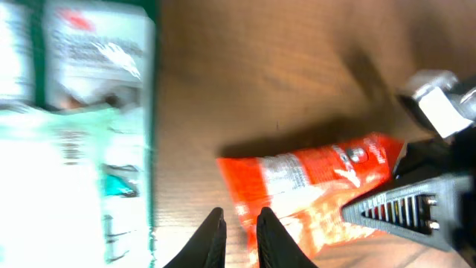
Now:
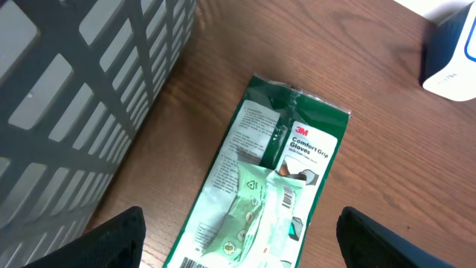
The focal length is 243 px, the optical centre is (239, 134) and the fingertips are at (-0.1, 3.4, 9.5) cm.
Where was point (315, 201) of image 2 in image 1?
[152, 129]
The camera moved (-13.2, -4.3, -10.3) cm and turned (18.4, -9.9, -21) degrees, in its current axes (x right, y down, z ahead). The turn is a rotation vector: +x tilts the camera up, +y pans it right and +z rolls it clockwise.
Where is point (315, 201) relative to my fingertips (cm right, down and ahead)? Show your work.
In image 1: (152, 129)
Lens distortion: small
Without the rotation = (152, 129) rotated by (-18.4, 9.9, 21) degrees = (188, 183)
Disparity in x = 188 - 315 = -127 px
Pixels from centre = 188 - 239 = -51 px
Depth = (focal length · move right - pixels from centre · move ahead) / disparity = (243 · (-13.2) - (-51) · (-10.3)) / (-127) = (-3207.6 - 525.3) / (-127) = -3732.9 / (-127) = 29.4 cm
Right of the camera = (x - centre x) · depth / focal length = (315 - 239) · 29.4 / 243 = 9.2 cm
Down from the camera = (y - centre y) · depth / focal length = (201 - 134) · 29.4 / 243 = 8.1 cm
Offset = (right, down, depth) - fingertips = (9.2, 8.1, 29.4) - (-0.1, 3.4, 9.5) = (9.3, 4.7, 19.9) cm
Would closing now pinch that exact spot? no
